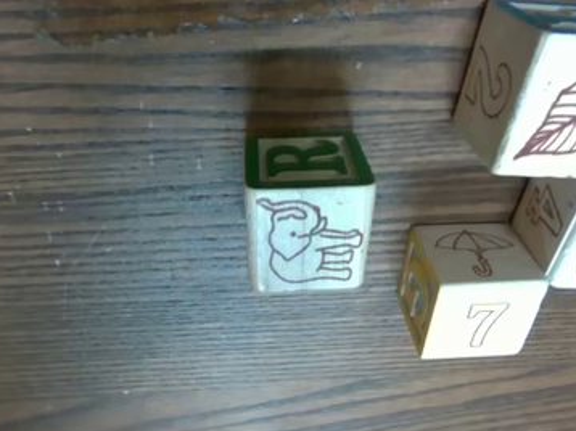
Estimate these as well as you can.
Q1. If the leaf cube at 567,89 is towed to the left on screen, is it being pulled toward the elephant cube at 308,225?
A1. yes

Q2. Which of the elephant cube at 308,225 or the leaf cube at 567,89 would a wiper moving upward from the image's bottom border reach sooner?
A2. the elephant cube

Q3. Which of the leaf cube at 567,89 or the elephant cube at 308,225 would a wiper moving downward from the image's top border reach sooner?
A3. the leaf cube

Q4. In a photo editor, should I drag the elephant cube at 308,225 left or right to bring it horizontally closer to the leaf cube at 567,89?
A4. right

